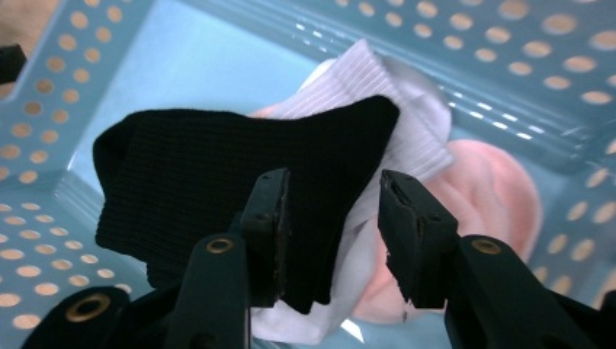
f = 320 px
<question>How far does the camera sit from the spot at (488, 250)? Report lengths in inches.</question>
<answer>2.6 in.</answer>
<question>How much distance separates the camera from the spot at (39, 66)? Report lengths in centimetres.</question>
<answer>18.0 cm.</answer>
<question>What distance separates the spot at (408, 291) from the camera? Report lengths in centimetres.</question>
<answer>7.6 cm.</answer>
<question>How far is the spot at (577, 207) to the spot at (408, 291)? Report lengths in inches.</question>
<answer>3.9 in.</answer>
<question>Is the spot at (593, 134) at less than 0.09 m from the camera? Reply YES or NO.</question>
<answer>NO.</answer>
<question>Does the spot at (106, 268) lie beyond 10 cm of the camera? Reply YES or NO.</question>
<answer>YES.</answer>
